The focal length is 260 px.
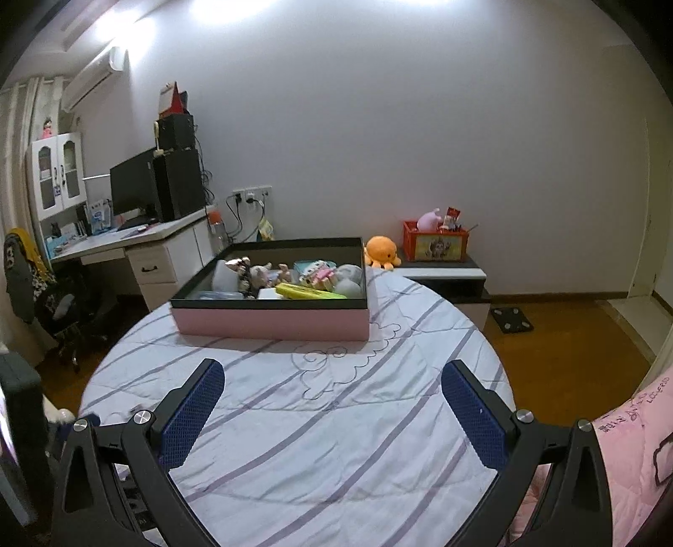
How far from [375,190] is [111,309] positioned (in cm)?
242.7

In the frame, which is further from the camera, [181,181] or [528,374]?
[181,181]

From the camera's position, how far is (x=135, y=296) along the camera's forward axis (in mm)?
1866

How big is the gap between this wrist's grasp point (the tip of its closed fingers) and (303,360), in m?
0.163

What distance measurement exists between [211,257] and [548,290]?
2.319 metres

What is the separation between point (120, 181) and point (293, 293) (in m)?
1.727

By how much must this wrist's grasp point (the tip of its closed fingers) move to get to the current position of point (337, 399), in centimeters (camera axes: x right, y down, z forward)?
(0.5, 6.8, 10.2)

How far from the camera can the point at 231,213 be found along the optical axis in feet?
4.599

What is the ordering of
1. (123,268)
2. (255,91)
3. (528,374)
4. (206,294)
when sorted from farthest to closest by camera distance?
(123,268) → (255,91) → (528,374) → (206,294)

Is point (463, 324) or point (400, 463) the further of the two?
point (463, 324)

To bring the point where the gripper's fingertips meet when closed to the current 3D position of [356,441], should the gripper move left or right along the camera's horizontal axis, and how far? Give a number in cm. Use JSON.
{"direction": "right", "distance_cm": 2.0}

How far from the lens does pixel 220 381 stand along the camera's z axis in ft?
0.334

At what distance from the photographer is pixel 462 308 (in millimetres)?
1130

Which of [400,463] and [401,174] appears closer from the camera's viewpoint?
[400,463]

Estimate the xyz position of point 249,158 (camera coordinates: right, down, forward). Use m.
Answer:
(-0.448, -0.716, 1.250)

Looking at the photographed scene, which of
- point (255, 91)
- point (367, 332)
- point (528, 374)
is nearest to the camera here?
point (367, 332)

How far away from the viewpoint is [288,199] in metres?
1.350

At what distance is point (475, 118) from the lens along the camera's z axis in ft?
3.340

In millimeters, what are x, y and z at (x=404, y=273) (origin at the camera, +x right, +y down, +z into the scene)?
(327, -68, 1128)

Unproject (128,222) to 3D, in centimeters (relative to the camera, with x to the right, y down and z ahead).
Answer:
(-135.6, -44.5, 131.2)

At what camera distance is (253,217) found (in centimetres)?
139.9

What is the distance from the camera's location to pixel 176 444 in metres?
0.061

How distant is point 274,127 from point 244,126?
17.3 centimetres

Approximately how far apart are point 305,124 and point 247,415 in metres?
1.342

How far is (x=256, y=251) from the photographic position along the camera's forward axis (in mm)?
505

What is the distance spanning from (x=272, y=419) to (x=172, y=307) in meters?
0.218

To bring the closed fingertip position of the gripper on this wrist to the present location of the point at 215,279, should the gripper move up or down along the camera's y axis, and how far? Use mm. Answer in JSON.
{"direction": "up", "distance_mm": 52}
